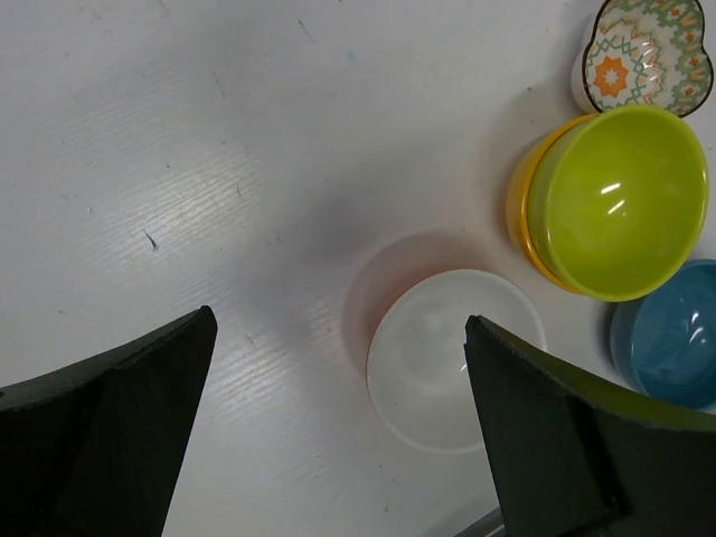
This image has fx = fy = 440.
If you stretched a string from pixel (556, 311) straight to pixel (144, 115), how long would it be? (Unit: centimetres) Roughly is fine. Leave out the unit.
32

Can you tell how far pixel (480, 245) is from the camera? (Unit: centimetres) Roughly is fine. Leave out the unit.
32

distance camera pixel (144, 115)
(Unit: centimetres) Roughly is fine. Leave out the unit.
26

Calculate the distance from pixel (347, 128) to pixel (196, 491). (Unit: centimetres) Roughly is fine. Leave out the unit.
27

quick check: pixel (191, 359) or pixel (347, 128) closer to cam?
pixel (191, 359)

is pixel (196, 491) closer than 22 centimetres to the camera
Nope.

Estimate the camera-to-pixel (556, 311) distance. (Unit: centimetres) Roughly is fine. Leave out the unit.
34

